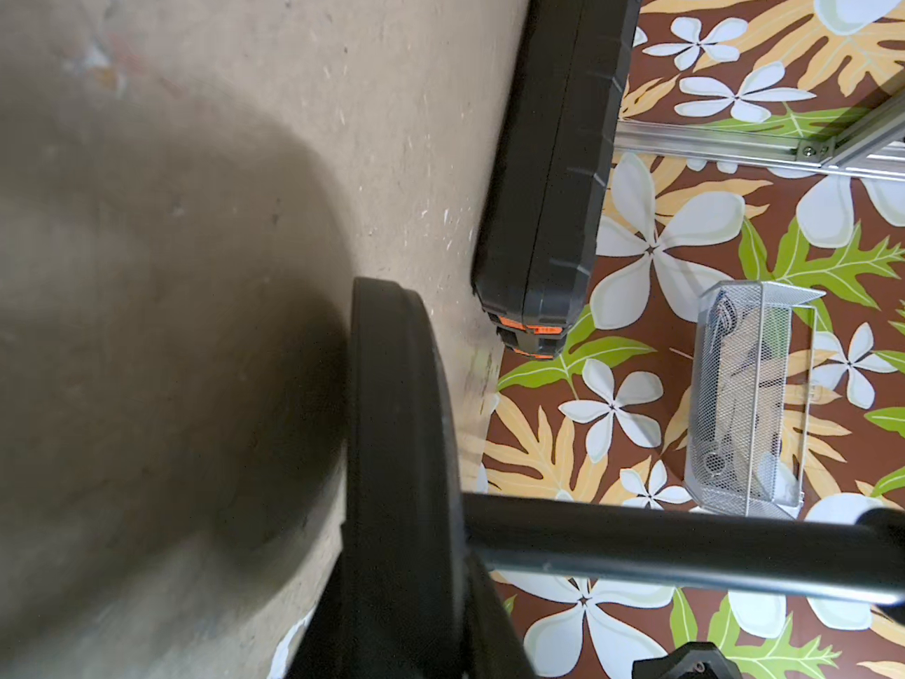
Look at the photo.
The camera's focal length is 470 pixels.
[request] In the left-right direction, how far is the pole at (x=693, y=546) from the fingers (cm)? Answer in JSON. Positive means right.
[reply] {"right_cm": 6.4}
